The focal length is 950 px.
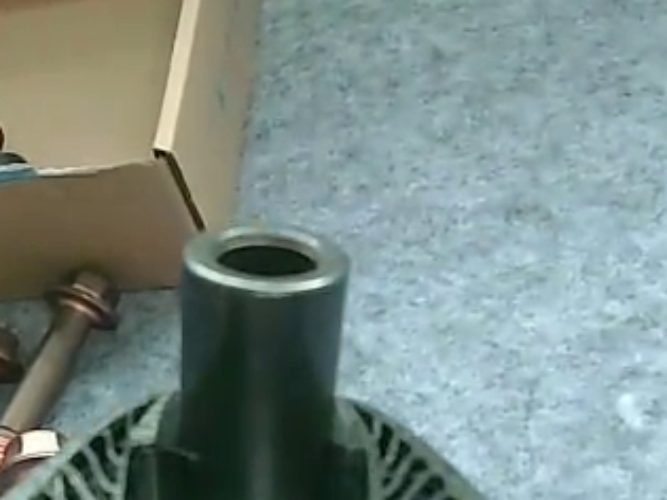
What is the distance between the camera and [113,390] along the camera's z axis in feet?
0.795

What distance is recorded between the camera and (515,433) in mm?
215

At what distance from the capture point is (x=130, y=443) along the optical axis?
10.8 centimetres

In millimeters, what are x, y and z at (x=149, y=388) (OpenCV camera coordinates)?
(-47, 35, 240)

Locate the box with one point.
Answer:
(32, 68)

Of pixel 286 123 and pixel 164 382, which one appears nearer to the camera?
pixel 164 382

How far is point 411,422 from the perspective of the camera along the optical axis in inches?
8.69

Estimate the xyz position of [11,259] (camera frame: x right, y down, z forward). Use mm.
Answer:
(-85, 3, 250)

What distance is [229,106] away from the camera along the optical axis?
0.274m

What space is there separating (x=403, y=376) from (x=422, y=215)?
0.051 m

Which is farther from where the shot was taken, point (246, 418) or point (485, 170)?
point (485, 170)

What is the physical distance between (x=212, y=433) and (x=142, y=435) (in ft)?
0.033

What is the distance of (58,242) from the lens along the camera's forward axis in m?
0.244

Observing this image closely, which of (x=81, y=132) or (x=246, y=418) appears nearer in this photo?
(x=246, y=418)

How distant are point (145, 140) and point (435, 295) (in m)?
0.111

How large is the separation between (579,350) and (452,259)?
4.1 centimetres

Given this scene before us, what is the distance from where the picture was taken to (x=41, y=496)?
9.8 cm

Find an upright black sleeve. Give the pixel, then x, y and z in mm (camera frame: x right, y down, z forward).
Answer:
[259,365], at (-8, 12, 100)

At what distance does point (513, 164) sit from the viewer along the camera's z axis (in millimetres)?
264
